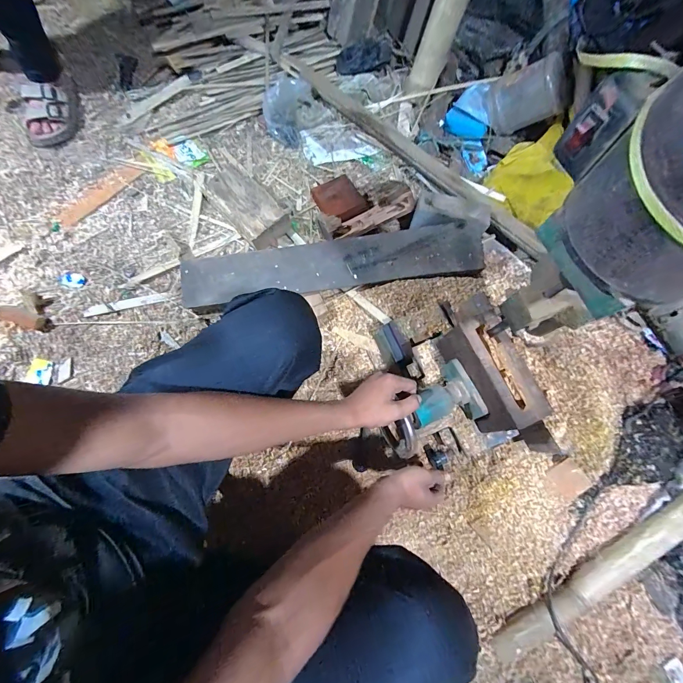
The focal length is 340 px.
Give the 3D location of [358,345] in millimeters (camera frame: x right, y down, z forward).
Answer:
(39, 12, 804)

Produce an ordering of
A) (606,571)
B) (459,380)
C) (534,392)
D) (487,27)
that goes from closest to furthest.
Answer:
(534,392) → (459,380) → (606,571) → (487,27)

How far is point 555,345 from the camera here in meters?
0.747

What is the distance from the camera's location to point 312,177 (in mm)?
990

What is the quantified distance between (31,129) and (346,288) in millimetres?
1081

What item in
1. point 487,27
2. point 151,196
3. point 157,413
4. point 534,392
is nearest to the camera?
point 157,413

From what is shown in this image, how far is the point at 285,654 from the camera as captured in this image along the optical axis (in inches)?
11.40

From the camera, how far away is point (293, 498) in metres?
0.717

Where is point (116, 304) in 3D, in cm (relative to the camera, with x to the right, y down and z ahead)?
(-58.0, -9.5, 86.5)

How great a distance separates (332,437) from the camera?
0.747m

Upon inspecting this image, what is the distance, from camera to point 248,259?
812 mm

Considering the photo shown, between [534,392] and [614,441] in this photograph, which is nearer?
[534,392]

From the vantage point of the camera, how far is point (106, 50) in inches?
45.55

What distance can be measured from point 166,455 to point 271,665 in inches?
8.05

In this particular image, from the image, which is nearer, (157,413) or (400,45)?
(157,413)

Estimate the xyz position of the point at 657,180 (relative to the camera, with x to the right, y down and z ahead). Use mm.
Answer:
(178, -90, 195)

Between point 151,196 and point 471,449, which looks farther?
point 151,196

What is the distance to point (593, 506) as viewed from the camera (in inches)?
27.51

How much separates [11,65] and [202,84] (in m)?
0.621

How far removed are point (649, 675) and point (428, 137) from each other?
52.59 inches

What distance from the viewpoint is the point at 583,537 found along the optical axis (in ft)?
2.248

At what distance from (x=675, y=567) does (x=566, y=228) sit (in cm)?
81.8

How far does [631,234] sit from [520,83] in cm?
99.3
